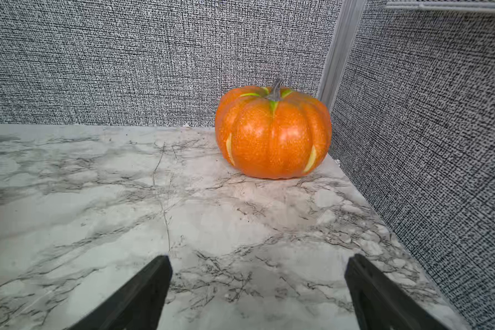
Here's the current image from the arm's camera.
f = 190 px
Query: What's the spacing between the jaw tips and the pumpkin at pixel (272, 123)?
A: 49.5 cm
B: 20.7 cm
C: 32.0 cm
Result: B
